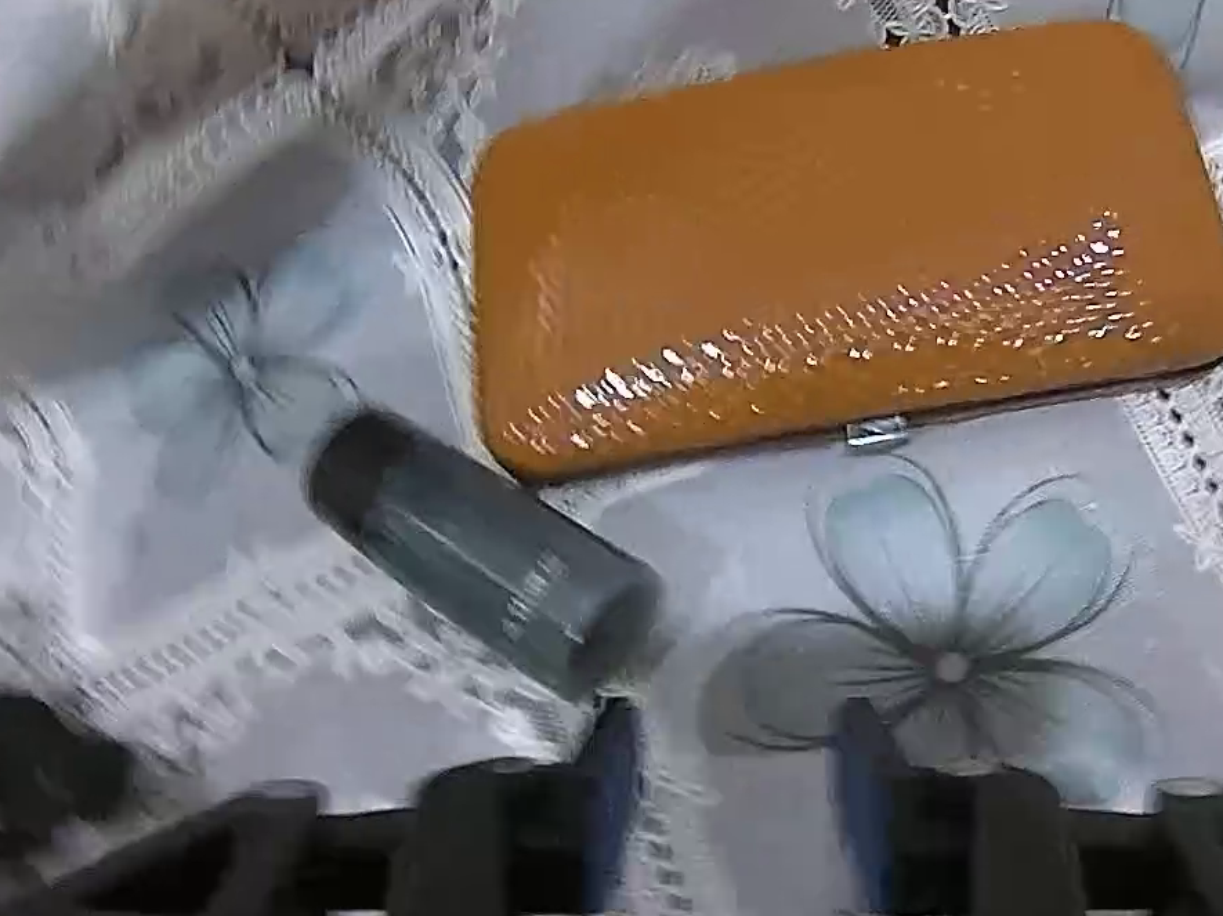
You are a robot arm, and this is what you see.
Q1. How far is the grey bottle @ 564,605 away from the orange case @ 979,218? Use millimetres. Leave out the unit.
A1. 99

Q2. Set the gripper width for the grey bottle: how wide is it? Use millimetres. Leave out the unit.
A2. 27

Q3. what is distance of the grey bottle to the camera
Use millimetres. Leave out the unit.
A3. 168

